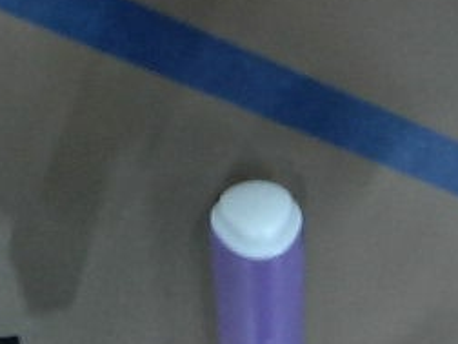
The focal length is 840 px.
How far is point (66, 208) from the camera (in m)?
0.144
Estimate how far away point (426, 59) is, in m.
0.138
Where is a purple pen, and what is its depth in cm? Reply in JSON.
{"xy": [258, 246], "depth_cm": 13.8}
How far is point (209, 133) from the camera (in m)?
0.140
